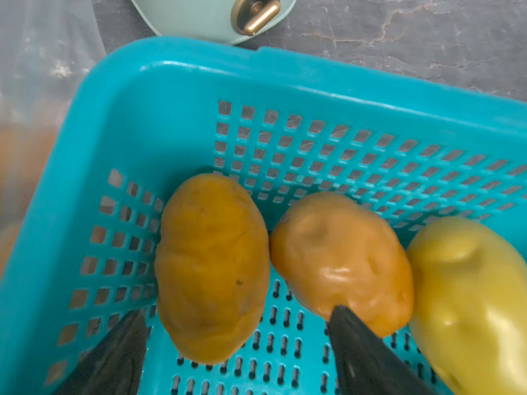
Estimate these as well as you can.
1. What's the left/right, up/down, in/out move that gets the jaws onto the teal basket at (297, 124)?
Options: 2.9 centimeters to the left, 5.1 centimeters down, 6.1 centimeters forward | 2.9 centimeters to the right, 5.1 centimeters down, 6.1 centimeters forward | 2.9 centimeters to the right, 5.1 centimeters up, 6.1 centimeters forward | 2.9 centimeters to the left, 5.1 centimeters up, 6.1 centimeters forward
2.9 centimeters to the right, 5.1 centimeters up, 6.1 centimeters forward
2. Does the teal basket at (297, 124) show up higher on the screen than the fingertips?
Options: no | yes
yes
